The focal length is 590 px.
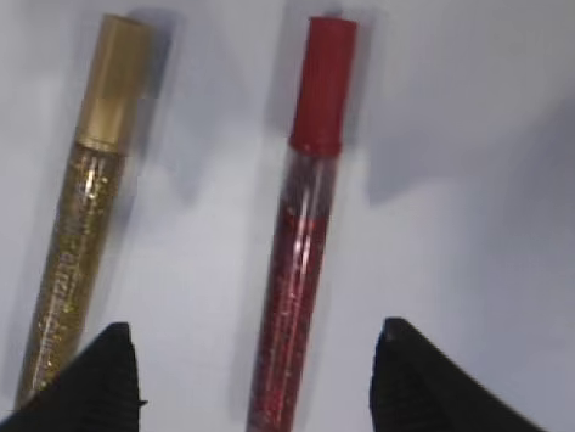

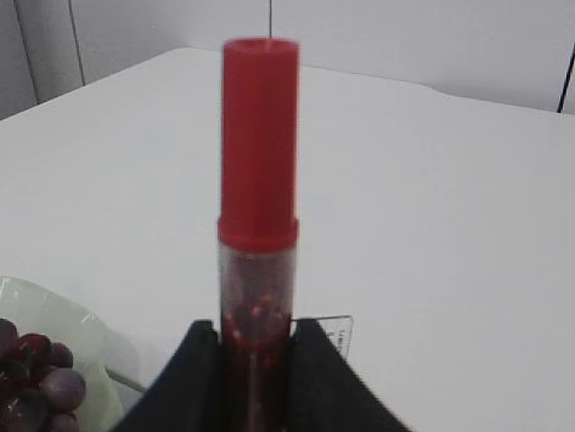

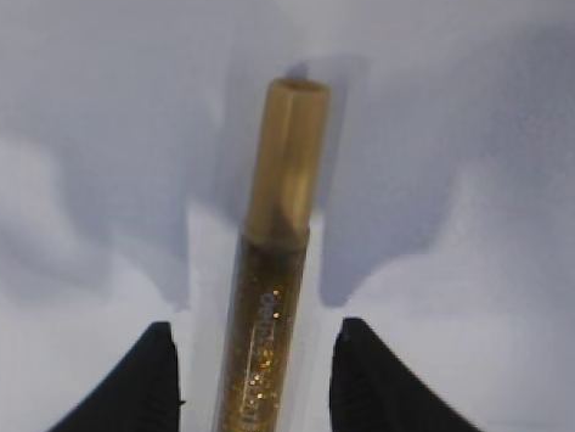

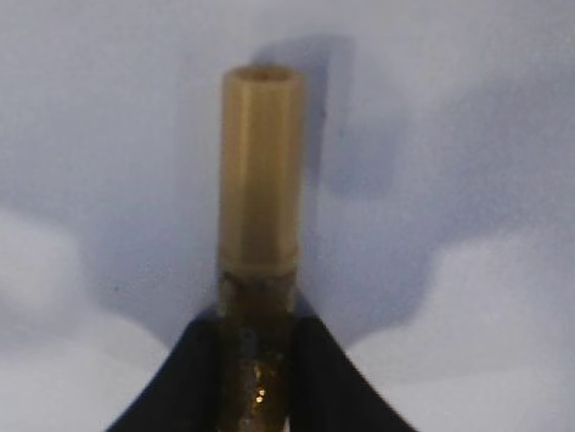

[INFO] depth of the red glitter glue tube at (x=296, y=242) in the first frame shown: 159 mm
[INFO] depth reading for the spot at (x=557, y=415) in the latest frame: 127 mm
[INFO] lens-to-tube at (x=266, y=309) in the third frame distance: 125 mm
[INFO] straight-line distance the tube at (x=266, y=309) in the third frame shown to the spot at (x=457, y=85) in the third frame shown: 58 mm
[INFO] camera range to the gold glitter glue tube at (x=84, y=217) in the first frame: 157 mm
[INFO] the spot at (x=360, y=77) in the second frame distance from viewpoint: 822 mm
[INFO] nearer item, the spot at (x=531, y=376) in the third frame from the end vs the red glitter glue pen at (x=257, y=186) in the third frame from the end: the red glitter glue pen at (x=257, y=186) in the third frame from the end
